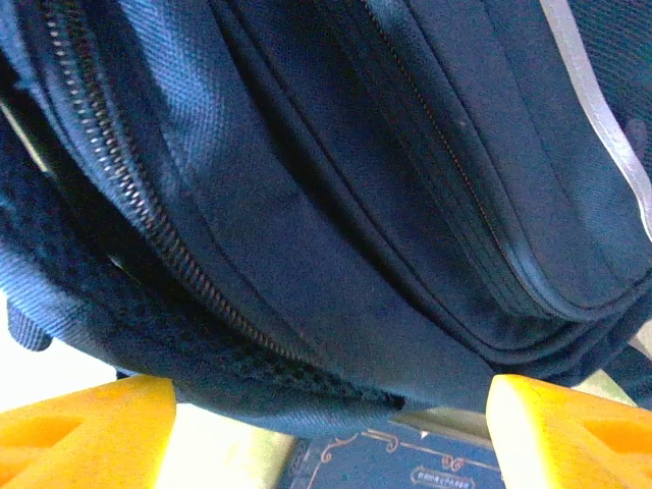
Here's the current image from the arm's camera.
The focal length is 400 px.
- pixel (472, 245) distance from lens: 12.2 cm
- the book at (406, 463) distance from lens: 16.7 cm
- pixel (403, 264) distance from lens: 11.1 cm
- pixel (80, 151) distance from lens: 6.9 cm
- pixel (329, 131) distance from lens: 9.6 cm
- pixel (139, 392) distance from lens: 8.0 cm
